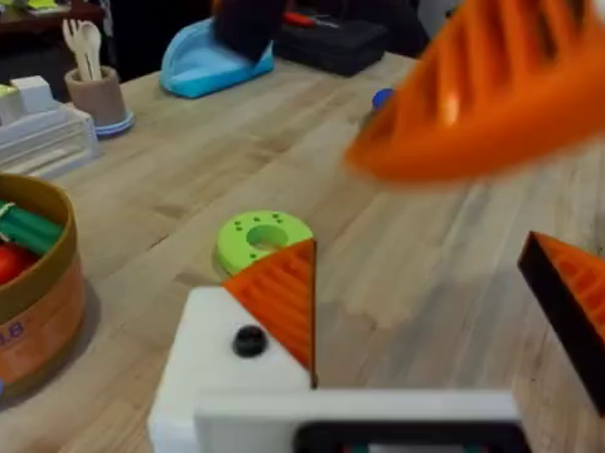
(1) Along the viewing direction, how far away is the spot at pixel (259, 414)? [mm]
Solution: It's 123 millimetres away.
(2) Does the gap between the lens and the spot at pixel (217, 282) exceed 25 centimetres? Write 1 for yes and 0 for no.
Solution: 1
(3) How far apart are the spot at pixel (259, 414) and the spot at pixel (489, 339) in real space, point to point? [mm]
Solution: They're about 297 millimetres apart.
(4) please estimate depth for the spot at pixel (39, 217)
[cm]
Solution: Looks like 31.3 centimetres.
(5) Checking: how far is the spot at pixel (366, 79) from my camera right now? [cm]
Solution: Looks like 82.8 centimetres.
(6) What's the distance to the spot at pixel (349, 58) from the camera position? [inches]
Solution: The camera is 31.6 inches from the spot at pixel (349, 58).
